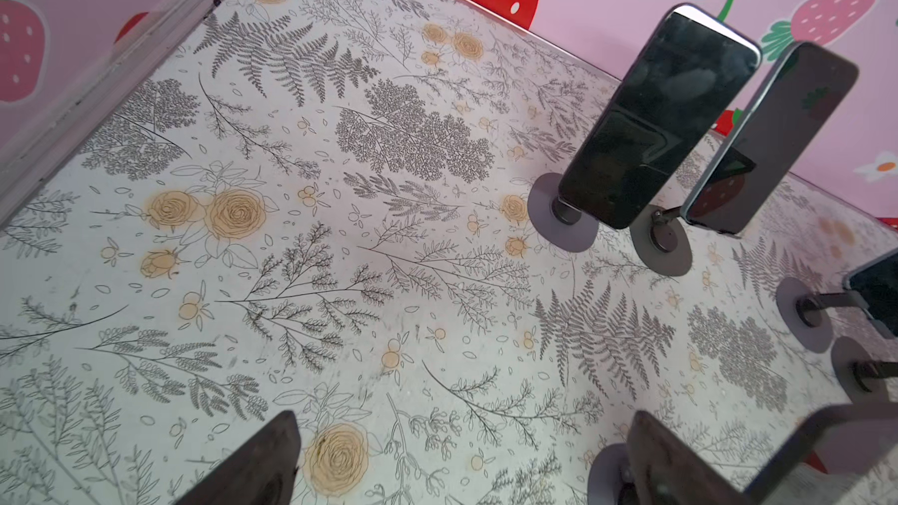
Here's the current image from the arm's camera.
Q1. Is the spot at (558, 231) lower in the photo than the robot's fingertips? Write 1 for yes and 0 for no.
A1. 0.

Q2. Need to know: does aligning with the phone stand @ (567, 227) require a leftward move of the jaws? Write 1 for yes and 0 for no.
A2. 0

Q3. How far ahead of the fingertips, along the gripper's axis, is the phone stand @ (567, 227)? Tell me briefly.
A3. Roughly 254 mm ahead of the tips.

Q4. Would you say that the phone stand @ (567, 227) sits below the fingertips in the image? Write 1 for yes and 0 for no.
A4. 0.

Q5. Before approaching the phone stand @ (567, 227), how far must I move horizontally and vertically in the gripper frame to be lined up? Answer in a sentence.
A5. The gripper should go 110 mm right and 61 mm down.

